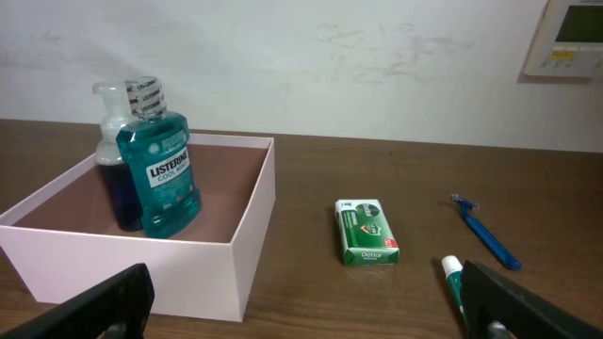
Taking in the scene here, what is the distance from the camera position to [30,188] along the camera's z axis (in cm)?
44.0

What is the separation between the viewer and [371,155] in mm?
556

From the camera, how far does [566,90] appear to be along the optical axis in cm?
54.1

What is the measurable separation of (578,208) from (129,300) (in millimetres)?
555

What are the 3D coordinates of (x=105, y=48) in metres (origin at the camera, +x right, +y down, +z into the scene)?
(-0.375, -0.232, 0.586)

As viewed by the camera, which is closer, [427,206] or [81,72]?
[427,206]

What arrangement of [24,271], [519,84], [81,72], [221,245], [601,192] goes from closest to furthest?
[221,245]
[24,271]
[601,192]
[519,84]
[81,72]

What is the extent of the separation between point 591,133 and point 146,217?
769 millimetres

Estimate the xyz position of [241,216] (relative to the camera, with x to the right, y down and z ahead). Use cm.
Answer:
(-7.4, 6.1, 39.4)

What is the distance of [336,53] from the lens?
55.0 cm

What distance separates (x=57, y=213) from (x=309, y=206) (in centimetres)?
27.6

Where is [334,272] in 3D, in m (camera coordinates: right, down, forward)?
(0.036, 0.108, 0.315)

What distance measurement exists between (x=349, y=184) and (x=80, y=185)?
0.340 metres

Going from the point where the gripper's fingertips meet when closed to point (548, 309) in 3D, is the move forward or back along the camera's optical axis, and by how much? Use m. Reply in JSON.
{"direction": "back", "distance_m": 0.032}

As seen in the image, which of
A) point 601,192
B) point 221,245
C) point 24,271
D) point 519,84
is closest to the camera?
point 221,245

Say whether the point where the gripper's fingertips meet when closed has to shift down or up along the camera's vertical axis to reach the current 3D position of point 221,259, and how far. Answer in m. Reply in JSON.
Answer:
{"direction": "down", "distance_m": 0.031}

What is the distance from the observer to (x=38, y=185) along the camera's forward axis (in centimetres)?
44.5

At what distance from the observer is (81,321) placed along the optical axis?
6.8 centimetres

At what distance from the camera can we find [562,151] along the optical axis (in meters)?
0.592

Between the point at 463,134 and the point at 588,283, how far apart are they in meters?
0.346

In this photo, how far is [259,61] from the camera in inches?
22.46

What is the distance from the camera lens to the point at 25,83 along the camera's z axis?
639mm

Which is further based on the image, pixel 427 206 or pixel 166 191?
pixel 427 206

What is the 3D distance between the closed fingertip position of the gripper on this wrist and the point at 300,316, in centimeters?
20.0

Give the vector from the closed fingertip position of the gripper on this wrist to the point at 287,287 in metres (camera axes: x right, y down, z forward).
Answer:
(-0.010, 0.081, 0.203)

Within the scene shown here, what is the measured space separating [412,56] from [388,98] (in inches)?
3.28

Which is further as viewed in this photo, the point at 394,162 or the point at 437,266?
the point at 394,162
